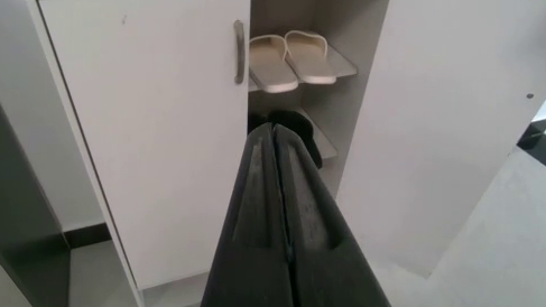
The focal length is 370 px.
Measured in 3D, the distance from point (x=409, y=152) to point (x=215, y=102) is 0.336 m.
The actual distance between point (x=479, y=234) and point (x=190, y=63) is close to 0.928 m.
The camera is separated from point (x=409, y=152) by 0.627 m.
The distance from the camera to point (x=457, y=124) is 0.565 m.
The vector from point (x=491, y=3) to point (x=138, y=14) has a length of 0.404 m.
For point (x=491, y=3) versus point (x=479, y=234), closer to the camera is point (x=491, y=3).
